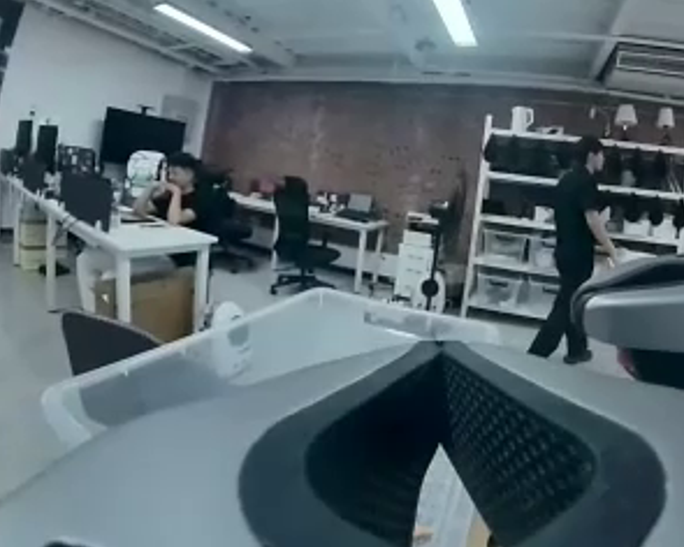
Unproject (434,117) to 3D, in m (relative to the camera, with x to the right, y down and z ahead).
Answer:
(1.031, -1.783, 3.657)

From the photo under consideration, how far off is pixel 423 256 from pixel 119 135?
412.1 centimetres

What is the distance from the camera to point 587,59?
2.60 metres

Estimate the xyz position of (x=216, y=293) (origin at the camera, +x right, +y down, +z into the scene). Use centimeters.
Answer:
(-115.7, 20.8, 340.0)

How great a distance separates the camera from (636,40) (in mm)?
1757

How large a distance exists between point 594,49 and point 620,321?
3.89 metres

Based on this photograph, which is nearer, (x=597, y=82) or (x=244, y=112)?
(x=597, y=82)

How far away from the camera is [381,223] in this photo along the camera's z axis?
3.91m

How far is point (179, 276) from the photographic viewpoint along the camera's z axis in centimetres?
219.6

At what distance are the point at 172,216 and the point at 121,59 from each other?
336.3cm

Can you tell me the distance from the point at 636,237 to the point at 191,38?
5.60 m

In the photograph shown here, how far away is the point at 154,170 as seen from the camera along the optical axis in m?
3.47

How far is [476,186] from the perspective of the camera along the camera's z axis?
3.57 m

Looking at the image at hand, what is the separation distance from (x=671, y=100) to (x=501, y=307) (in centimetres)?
284.9

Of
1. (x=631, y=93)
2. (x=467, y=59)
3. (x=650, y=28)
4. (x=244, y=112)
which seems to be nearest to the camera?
(x=650, y=28)

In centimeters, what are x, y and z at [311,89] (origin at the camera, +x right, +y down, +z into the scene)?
(-50.6, -245.4, 439.9)

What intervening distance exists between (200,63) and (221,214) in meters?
3.52

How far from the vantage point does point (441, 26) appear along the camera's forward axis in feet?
9.30

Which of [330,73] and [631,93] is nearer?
[631,93]

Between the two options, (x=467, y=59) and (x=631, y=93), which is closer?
(x=631, y=93)

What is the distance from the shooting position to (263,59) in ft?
14.84

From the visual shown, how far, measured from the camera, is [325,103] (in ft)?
14.19

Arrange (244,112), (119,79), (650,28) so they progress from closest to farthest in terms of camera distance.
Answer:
1. (650,28)
2. (119,79)
3. (244,112)
